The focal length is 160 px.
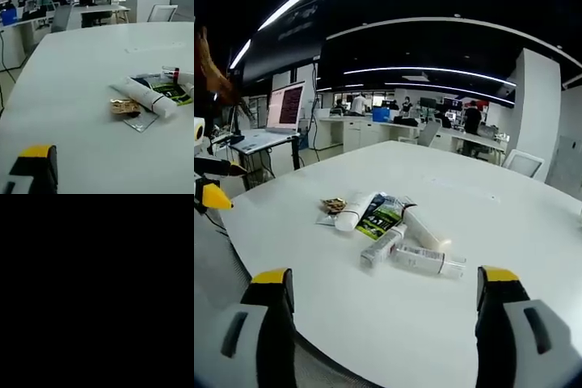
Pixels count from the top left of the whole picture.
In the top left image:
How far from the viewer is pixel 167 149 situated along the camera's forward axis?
244 mm

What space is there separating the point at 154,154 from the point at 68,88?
0.972 ft

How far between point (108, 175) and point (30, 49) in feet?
10.499

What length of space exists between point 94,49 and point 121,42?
155mm

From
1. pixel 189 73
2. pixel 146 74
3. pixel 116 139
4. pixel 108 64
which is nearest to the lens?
pixel 116 139

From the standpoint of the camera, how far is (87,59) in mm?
598

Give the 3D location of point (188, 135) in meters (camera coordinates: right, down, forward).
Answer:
(0.164, 0.079, 0.254)

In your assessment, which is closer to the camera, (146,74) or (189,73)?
(189,73)

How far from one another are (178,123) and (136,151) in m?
0.107

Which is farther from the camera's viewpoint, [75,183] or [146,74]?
[146,74]

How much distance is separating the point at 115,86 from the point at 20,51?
2663 mm

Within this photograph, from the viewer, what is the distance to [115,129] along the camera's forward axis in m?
0.306

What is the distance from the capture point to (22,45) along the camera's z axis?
260.7cm

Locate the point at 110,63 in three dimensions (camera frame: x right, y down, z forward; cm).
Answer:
(4.5, -11.6, 54.5)

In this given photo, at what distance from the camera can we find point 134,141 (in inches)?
10.81

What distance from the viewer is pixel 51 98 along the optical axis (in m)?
0.420

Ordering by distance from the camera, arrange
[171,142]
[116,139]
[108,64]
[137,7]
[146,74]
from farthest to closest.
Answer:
[137,7] → [108,64] → [146,74] → [116,139] → [171,142]

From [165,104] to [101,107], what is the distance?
0.145m

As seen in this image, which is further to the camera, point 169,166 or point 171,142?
point 171,142

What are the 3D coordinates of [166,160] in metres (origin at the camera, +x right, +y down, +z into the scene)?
(0.104, 0.109, 0.229)

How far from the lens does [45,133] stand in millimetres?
319

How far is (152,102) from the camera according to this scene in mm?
309

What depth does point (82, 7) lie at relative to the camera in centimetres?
274.7
